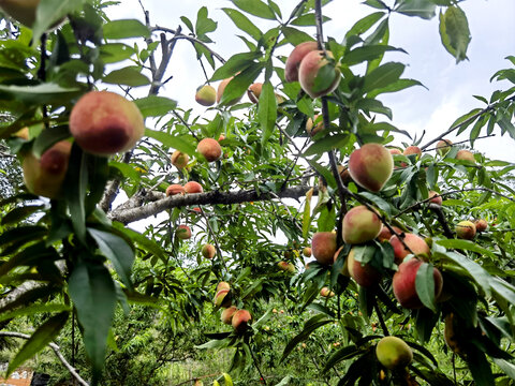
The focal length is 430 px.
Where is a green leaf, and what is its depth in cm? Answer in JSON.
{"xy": [39, 340], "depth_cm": 42.3}
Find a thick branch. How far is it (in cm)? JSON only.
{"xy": [199, 198], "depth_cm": 108.4}
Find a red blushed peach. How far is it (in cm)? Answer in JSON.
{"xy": [105, 123], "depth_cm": 36.6}
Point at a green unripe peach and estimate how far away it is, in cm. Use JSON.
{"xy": [394, 353], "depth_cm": 64.5}
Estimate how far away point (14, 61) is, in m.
0.412
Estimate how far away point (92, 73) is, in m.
0.374
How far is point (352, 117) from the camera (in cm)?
51.4
